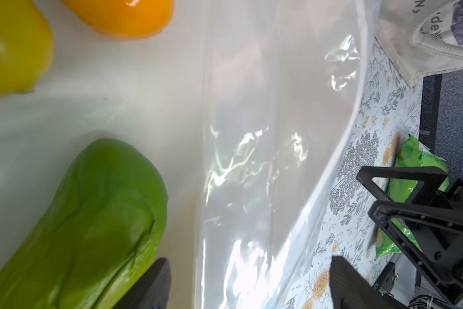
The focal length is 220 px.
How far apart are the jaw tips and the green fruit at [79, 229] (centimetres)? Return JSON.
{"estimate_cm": 7.0}
